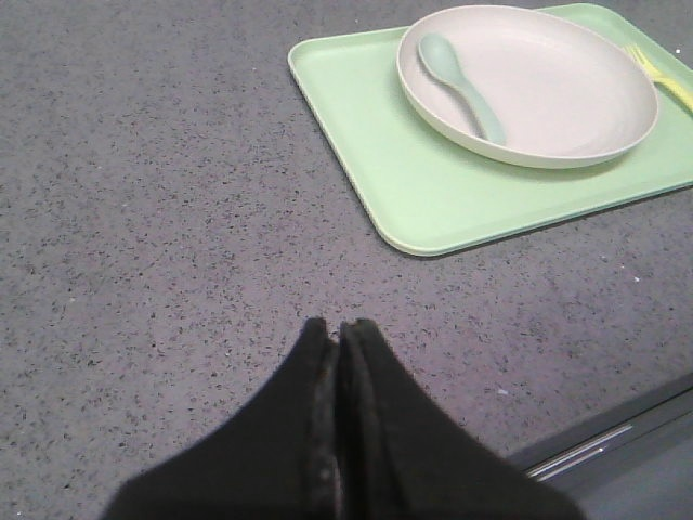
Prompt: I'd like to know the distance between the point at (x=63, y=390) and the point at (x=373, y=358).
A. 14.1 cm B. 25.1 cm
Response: B

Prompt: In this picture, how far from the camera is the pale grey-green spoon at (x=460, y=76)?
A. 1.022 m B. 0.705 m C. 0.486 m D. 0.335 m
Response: C

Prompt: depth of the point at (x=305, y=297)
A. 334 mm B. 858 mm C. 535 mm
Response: A

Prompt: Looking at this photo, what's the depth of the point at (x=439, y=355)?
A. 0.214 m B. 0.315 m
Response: B

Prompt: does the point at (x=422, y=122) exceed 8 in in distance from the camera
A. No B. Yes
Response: B

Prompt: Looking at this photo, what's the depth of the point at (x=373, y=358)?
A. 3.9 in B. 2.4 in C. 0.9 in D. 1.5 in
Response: A

